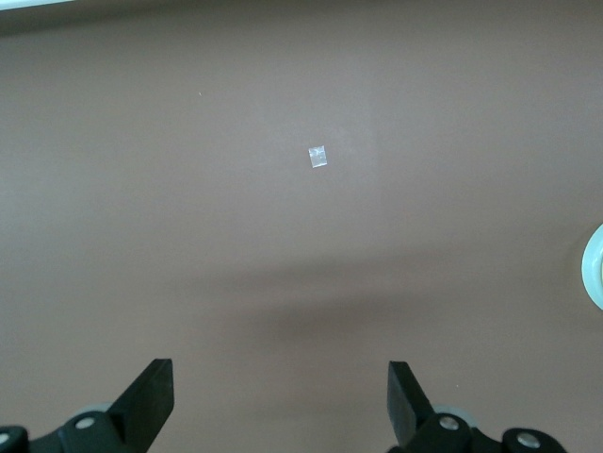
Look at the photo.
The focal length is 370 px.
[request] How far apart are the spot at pixel (328,127) and the spot at pixel (364,139) in real space, point to point? Roughly is fine.
[reply] 6 cm
[request] How far do you reckon the small white scrap near (319,156) is from the spot at pixel (214,189)? Roughly is fine.
[reply] 18 cm
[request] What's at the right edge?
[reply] Part of a pale bluish-white object with a rounded rim
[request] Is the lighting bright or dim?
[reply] The lighting is fairly dim, with soft shadows on the surface.
[request] How far away does the small white scrap near (319,156) sit from the point where this was shot? Roughly is fine.
[reply] 57 cm
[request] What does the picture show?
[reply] A robot gripper's two black fingers are over a plain grey-brown surface with a small pale scrap on it and a pale round-edged object partly in view at the right.
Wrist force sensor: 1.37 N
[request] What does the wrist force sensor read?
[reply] The wrist force sensor reads 1.37 N.
[request] 34 cm: is the spot at pixel (182,31) farther than that from the camera? Answer yes or no.
[reply] yes
